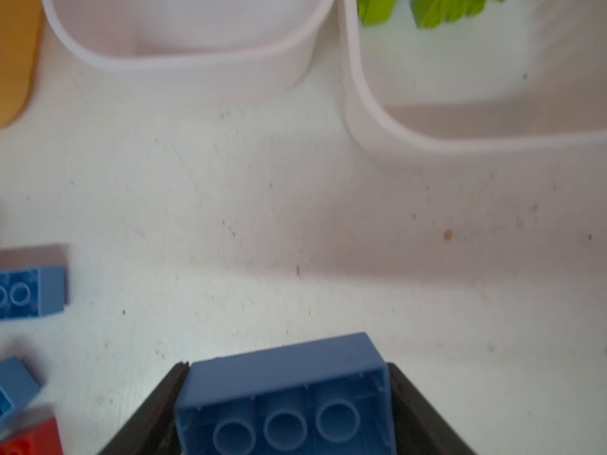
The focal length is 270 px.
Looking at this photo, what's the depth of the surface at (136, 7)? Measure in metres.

0.196

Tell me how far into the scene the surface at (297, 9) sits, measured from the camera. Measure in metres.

0.205

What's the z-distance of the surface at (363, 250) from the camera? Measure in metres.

0.198

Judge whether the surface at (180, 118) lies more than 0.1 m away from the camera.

Yes.

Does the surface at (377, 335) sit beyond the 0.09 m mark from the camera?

Yes.

